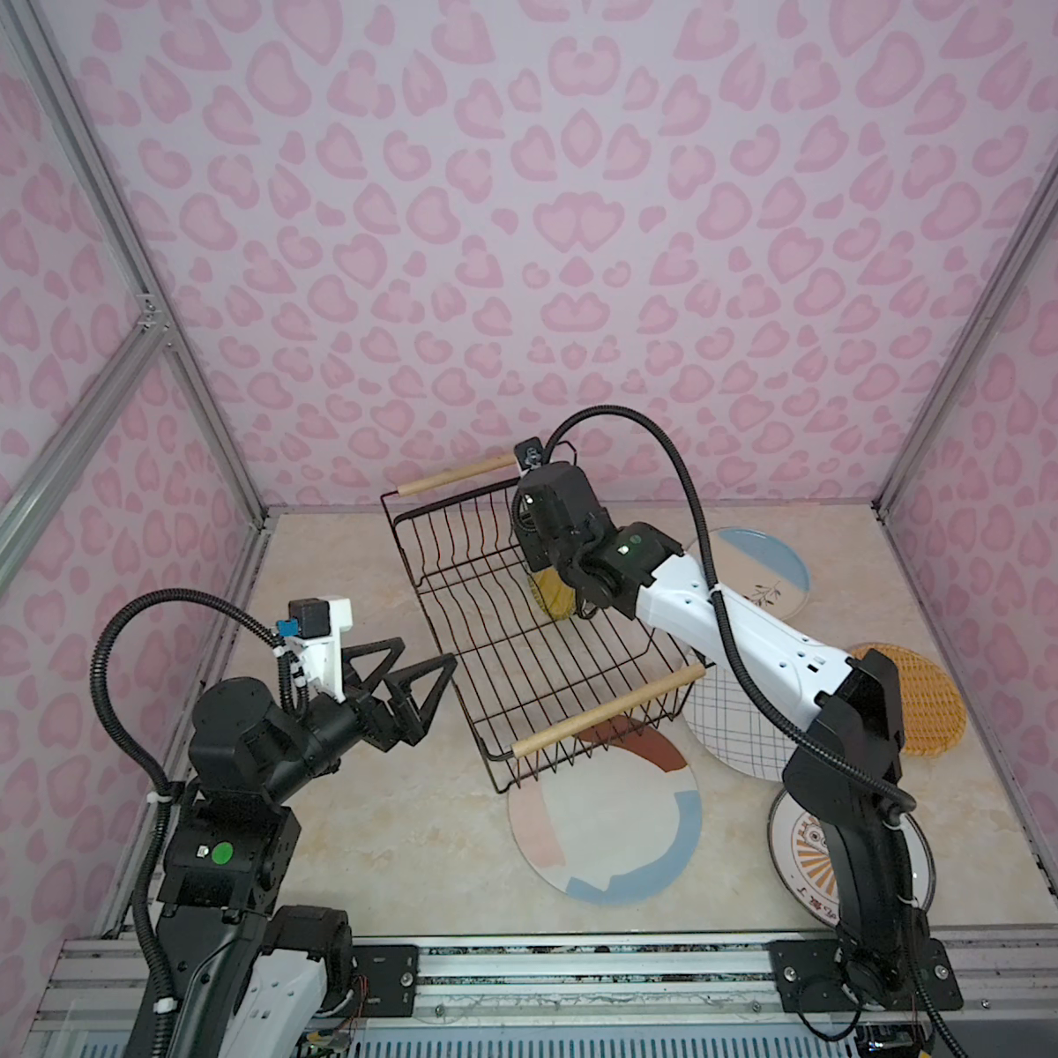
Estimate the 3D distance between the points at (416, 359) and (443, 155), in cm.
29.1
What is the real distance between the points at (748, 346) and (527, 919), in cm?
86.8
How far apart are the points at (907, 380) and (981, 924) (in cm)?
78.4
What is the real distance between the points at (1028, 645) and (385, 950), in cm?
94.8
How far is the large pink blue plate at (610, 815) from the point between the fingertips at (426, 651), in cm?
38.4
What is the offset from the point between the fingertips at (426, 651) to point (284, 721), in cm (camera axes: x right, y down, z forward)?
-9.5, 4.1, -12.7
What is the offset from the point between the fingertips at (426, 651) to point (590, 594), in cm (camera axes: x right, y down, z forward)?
16.2, -5.9, -4.3
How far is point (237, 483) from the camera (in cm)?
118.5
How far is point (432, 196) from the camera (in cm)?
86.2
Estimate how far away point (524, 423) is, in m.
1.13
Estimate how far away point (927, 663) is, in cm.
98.8
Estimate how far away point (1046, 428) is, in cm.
89.4
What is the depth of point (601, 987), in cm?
74.9
